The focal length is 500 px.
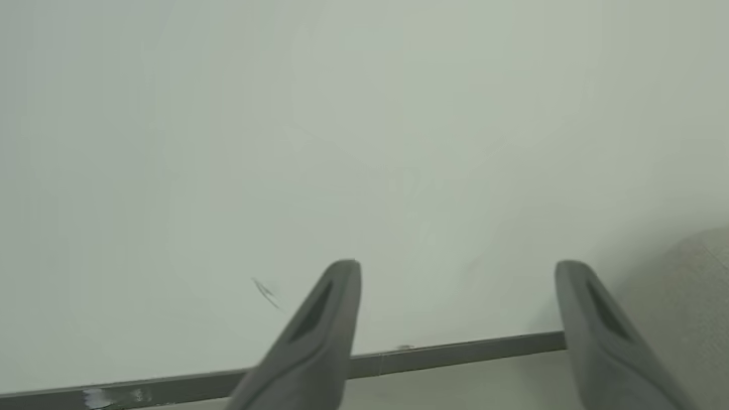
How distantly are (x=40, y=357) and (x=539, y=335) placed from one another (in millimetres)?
652

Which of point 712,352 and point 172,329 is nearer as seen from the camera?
point 712,352

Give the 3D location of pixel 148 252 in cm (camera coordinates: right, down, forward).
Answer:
(-21.3, 4.8, 54.3)

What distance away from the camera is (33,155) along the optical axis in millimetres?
466

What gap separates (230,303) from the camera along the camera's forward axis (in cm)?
60.4

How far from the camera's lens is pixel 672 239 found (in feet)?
2.230

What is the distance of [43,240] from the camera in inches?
20.21

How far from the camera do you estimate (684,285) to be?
0.516 meters

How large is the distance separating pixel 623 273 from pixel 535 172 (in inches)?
11.01

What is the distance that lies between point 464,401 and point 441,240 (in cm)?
25.4

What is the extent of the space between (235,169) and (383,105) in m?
0.156

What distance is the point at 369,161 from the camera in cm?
52.4

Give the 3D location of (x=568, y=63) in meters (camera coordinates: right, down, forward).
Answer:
(0.216, -0.152, 0.491)

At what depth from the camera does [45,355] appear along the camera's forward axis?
0.596 metres

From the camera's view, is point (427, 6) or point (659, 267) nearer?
point (427, 6)

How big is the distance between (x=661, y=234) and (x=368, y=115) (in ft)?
1.609

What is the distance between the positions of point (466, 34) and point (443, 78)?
0.155 ft

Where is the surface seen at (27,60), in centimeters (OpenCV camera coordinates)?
(-25.4, -11.0, 42.1)

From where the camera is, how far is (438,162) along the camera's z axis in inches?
21.18

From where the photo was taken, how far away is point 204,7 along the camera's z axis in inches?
16.43

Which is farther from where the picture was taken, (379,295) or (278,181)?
(379,295)
